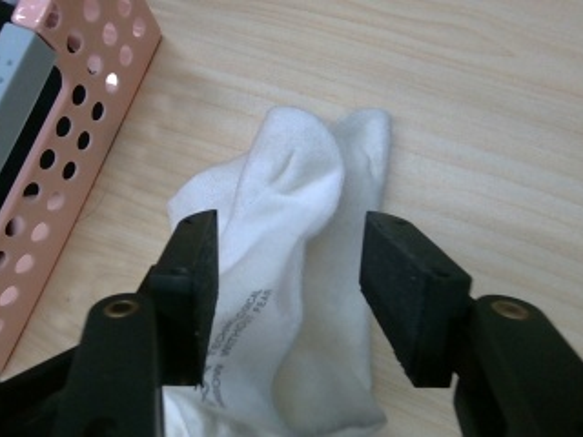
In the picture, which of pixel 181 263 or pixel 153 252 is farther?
pixel 153 252

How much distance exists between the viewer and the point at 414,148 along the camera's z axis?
18.1 centimetres

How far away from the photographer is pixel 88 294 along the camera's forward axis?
179 mm

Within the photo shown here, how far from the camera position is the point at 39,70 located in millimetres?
118

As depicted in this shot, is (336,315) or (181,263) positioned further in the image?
(336,315)

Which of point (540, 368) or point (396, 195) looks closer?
point (540, 368)

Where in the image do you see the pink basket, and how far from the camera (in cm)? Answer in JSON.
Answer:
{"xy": [97, 55], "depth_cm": 15.7}

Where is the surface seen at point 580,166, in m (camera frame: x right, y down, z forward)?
(0.119, -0.022, 0.174)

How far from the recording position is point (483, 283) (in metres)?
0.17

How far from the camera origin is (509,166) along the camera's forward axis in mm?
176

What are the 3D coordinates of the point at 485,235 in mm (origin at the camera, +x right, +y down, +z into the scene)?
(80, 7, 171)

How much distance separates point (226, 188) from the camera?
0.579 feet

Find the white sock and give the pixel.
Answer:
(299, 264)

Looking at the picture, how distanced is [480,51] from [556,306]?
11.4 cm

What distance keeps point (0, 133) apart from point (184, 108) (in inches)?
3.71

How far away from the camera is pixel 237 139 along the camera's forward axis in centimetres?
18.9

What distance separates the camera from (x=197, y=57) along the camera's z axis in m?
0.20

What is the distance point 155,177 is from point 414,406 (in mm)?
151
